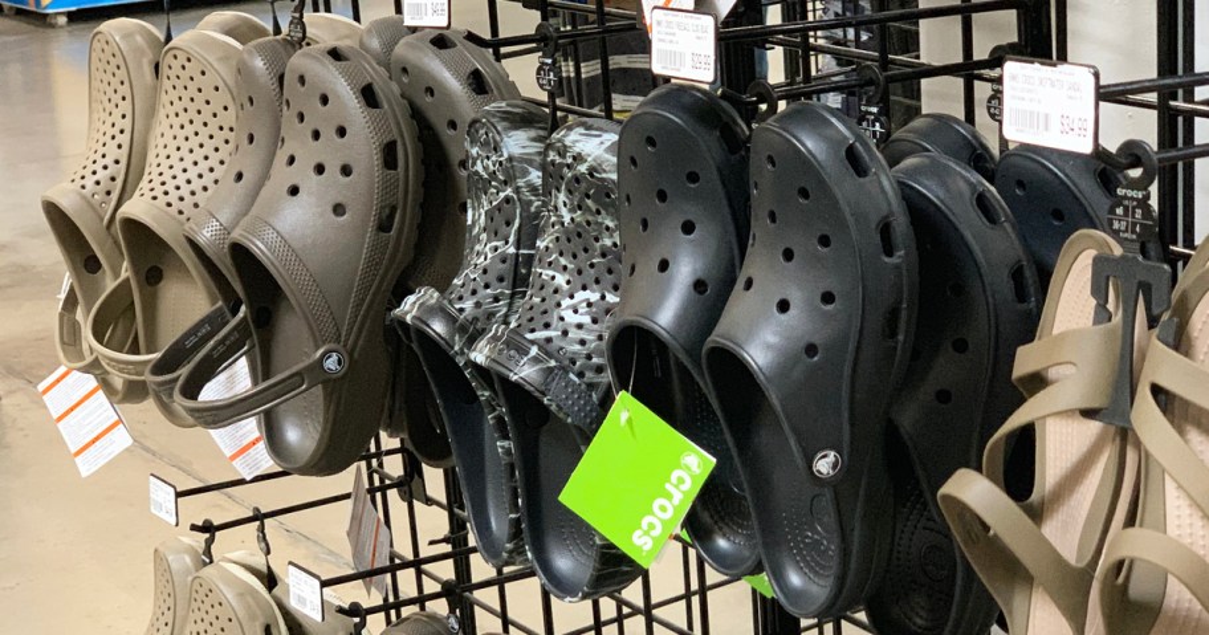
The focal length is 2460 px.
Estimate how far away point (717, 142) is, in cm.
134.7
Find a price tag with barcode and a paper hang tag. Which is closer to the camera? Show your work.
Price tag with barcode: pixel (1051, 105), depth: about 117.5 cm
Paper hang tag: pixel (636, 480), depth: about 138.3 cm
Comparison: 117.5 < 138.3
Answer: price tag with barcode
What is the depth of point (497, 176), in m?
1.55
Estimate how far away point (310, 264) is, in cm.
160.3
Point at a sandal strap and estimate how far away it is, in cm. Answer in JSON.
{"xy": [1062, 390], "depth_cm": 115.6}
